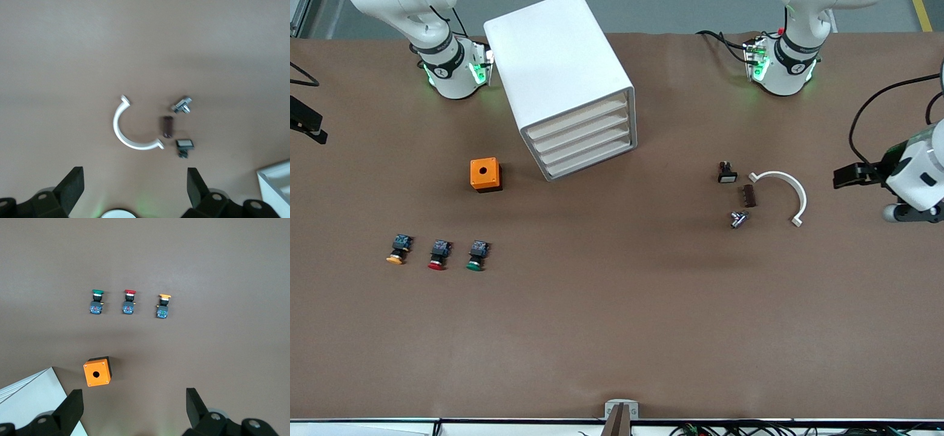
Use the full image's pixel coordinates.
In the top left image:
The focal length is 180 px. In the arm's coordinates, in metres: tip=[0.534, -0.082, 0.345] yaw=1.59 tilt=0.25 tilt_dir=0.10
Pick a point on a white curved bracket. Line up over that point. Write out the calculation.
White curved bracket: pixel (125, 140)
Spot straight below the gripper: (139, 92)
Gap right in the picture ≈ -0.047 m
Gap up in the picture ≈ -0.146 m
Picture right, in the arm's axes = (cos(yaw), sin(yaw)) = (cos(1.59), sin(1.59)) = (-0.019, 1.000)
Picture up, in the arm's axes = (-sin(yaw), cos(yaw)) = (-1.000, -0.019)
Move = gap right * picture right + gap up * picture up = -0.047 * (-0.019, 1.000) + (-0.146) * (-1.000, -0.019) = (0.147, -0.044) m
New position = tip + move = (0.534, -0.082) + (0.147, -0.044) = (0.681, -0.126) m
Length of the move = sqrt(0.147^2 + (-0.044)^2) = 0.153 m
Lined up already (within 0.02 m)? 0.153 >= 0.02, so no
